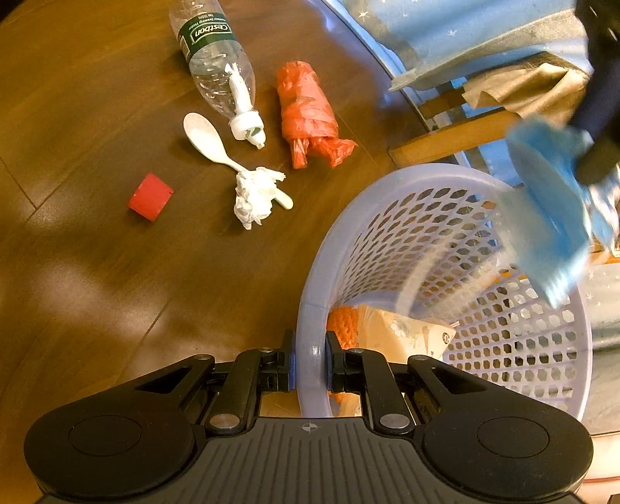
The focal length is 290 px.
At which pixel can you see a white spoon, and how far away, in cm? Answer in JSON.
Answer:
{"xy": [209, 142], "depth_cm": 25.6}

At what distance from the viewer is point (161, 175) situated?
230 mm

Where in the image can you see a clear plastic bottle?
[213,58]

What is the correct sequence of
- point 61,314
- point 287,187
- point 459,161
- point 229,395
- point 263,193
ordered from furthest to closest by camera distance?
point 459,161, point 287,187, point 263,193, point 61,314, point 229,395

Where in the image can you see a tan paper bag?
[403,333]

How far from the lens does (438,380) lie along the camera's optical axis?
72 millimetres

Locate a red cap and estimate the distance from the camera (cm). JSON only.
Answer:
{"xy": [150, 191], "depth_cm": 19.8}

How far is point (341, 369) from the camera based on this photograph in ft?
0.30

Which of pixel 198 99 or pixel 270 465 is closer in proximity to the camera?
pixel 270 465

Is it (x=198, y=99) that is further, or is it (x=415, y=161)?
(x=415, y=161)

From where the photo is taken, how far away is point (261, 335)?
0.901ft

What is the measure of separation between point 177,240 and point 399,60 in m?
0.77

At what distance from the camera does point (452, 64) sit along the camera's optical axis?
355 millimetres

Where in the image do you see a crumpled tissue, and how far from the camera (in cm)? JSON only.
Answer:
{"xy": [254, 196], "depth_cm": 26.3}

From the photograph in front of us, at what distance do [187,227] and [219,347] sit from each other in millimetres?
108

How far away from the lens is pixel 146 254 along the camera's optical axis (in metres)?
0.21

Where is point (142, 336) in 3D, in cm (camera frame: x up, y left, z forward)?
(-5.0, 12.4, 20.3)

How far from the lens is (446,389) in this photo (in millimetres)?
66

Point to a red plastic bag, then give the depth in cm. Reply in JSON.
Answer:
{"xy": [308, 113], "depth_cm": 30.1}

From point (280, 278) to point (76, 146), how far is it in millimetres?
239

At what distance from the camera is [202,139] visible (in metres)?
0.25

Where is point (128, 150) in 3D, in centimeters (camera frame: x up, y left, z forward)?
(11.0, 15.3, 21.1)

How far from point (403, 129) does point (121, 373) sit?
2.268 ft
